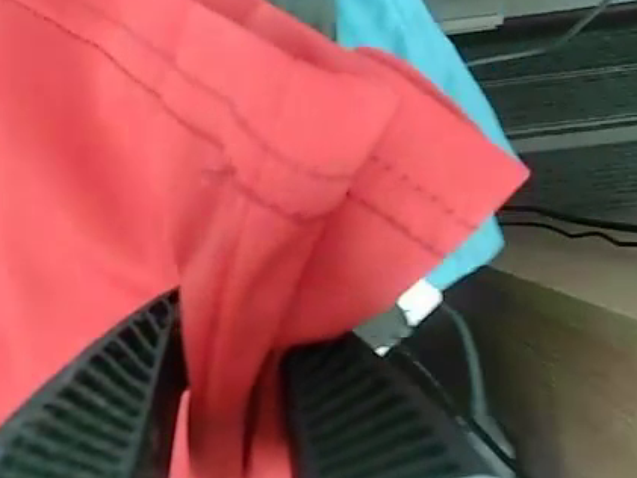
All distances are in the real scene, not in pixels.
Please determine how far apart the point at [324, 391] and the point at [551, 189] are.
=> About 112.8 centimetres
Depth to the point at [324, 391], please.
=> About 10.2 centimetres
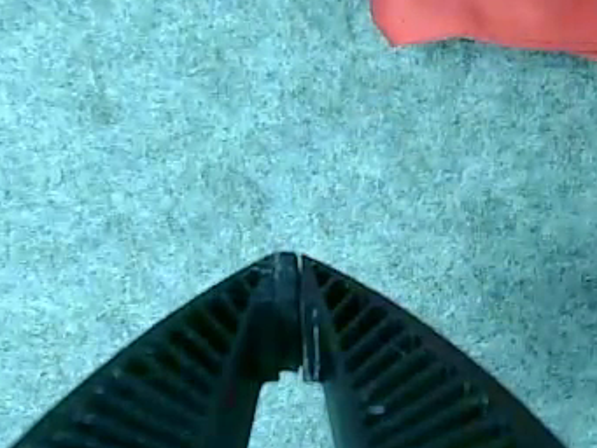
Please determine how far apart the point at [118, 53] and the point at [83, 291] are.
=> About 7.7 centimetres
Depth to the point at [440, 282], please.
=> About 25.0 centimetres
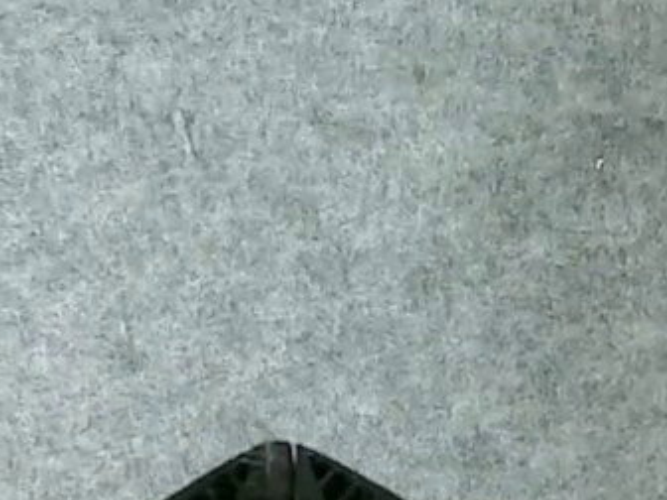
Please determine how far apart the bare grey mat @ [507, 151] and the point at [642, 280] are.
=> About 6.1 centimetres
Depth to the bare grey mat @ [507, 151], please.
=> About 30.1 centimetres
